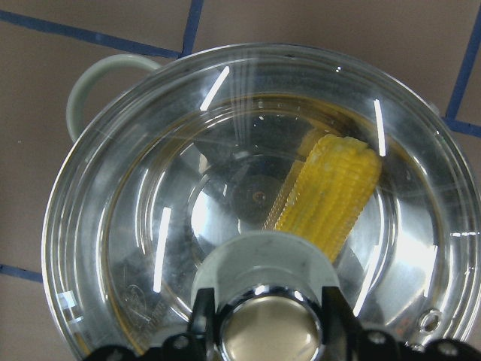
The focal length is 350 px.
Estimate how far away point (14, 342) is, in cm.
35.8
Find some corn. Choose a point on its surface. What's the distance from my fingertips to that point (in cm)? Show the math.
Where the fingertips would meet: at (267, 307), depth ≈ 16.0 cm
Corn: at (331, 187), depth ≈ 23.2 cm
Ahead = object depth - fingertip depth = 23.2 - 16.0 = 7.2 cm
Right of the fingertips ≈ 4.8 cm
Down from the fingertips ≈ -5.4 cm
Total distance = √(ahead² + right² + down²) = √(7.2² + 4.8² + (-5.4)²) = 10.2 cm
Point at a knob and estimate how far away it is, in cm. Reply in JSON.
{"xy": [266, 335], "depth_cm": 14.3}
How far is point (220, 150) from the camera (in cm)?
27.5
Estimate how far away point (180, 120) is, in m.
0.226
